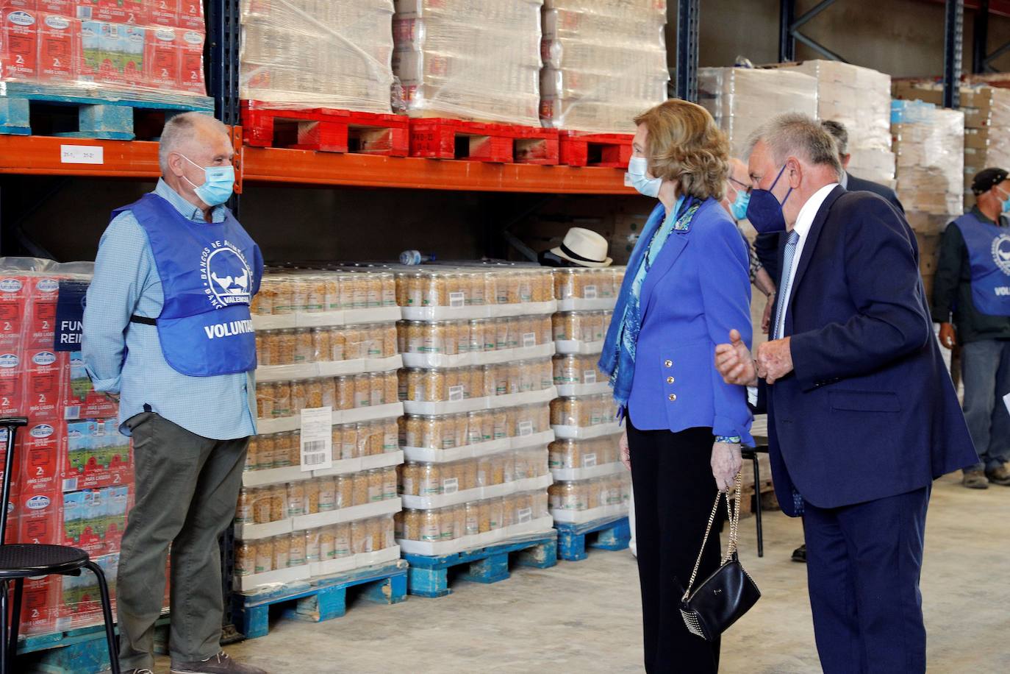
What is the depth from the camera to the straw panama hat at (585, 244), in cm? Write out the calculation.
Edge pixels: (561, 241), (612, 260)
Real span across the line of sight ≈ 33.9 cm
Span in the image = √((612 - 561)² + (260 - 241)²) = 54 px
Focal length ≈ 1240 px
Distance from the camera = focal length · real span / span in the image = 1240 · 33.9 / 54 = 778.4 cm
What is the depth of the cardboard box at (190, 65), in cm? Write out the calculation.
Edge pixels: (191, 30), (191, 92)
Real span across the line of sight ≈ 27.5 cm
Span in the image = 92 - 30 = 62 px
Distance from the camera = focal length · real span / span in the image = 1240 · 27.5 / 62 = 550.0 cm
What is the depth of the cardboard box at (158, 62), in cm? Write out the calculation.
Edge pixels: (160, 27), (159, 88)
Real span across the line of sight ≈ 26.4 cm
Span in the image = √((160 - 159)² + (88 - 27)²) = 61 px
Distance from the camera = focal length · real span / span in the image = 1240 · 26.4 / 61 = 536.7 cm
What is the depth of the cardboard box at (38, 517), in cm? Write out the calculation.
Edge pixels: (9, 517), (62, 517)
Real span across the line of sight ≈ 21.6 cm
Span in the image = 62 - 9 = 53 px
Distance from the camera = focal length · real span / span in the image = 1240 · 21.6 / 53 = 505.4 cm
